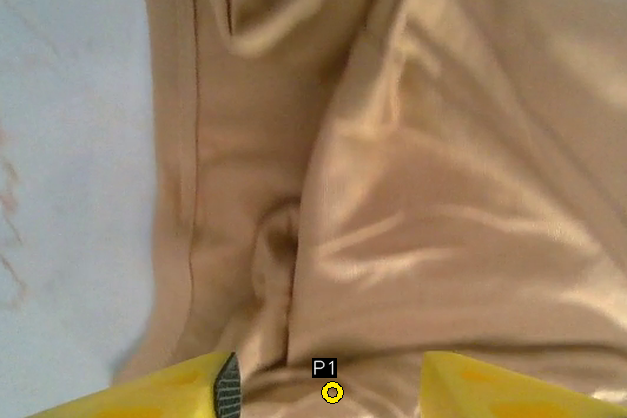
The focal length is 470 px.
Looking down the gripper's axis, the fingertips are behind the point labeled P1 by 5 cm.
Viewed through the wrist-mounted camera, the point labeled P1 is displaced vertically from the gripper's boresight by 6 cm down.
